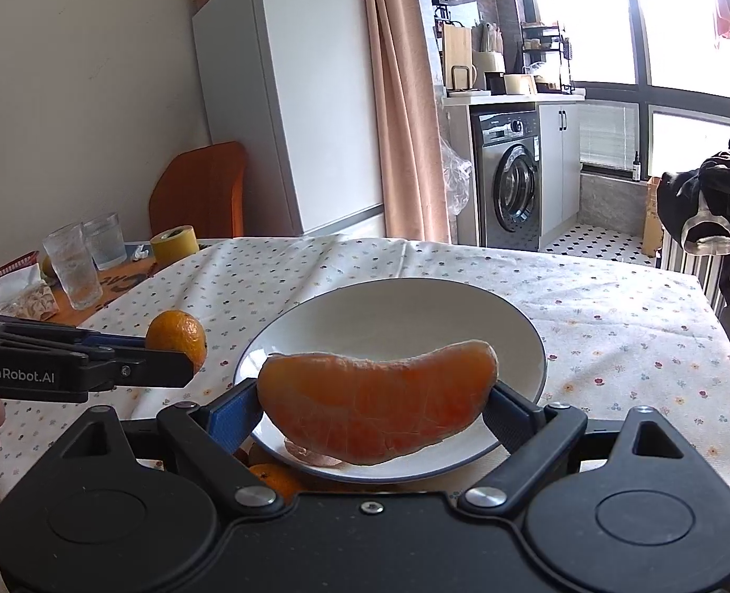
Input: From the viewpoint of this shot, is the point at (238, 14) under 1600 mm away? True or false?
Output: true
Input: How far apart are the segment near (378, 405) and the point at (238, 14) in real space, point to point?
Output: 1210 mm
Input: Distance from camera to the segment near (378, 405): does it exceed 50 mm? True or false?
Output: true
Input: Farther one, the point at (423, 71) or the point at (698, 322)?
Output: the point at (423, 71)
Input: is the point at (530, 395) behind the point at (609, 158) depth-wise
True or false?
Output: false
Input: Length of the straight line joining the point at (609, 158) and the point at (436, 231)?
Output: 1782 mm
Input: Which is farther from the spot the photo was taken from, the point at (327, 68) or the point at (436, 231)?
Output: the point at (436, 231)
